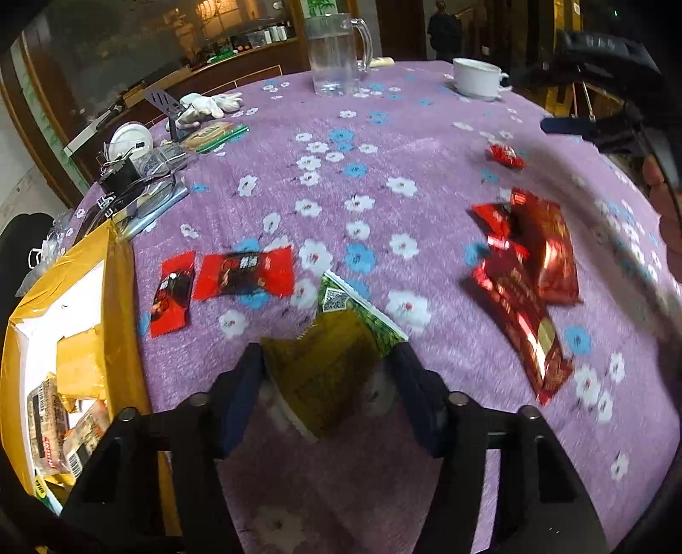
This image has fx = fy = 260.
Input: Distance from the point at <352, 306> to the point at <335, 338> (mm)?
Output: 19 millimetres.
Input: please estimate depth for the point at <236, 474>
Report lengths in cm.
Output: 9.7 centimetres.
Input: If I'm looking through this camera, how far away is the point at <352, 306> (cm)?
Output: 13.3 centimetres.
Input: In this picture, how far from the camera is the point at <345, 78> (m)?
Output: 0.333 metres.
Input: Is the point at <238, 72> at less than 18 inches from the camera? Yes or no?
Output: No.
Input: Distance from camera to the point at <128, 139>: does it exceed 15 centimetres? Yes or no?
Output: Yes.
